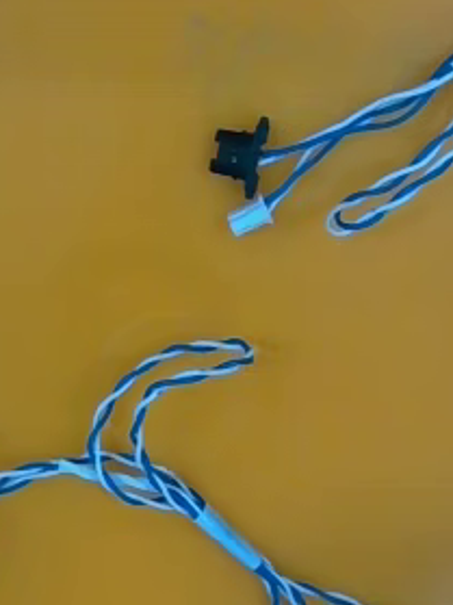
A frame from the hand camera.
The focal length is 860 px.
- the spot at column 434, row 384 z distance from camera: 192 millimetres
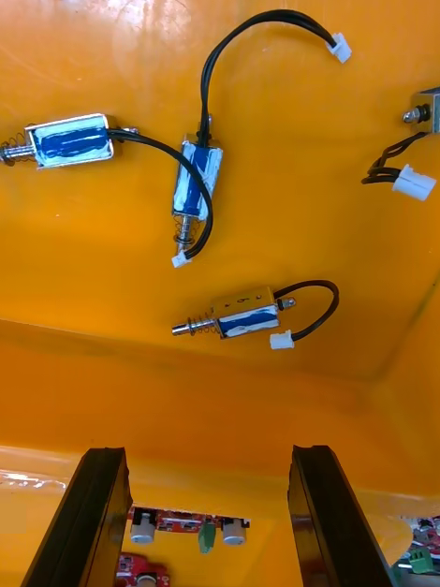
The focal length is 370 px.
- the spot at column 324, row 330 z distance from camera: 196 millimetres
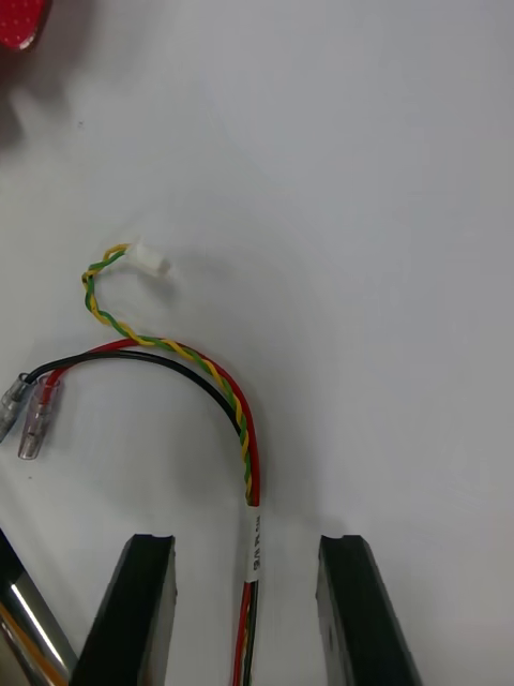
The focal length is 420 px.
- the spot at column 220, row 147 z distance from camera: 92 millimetres
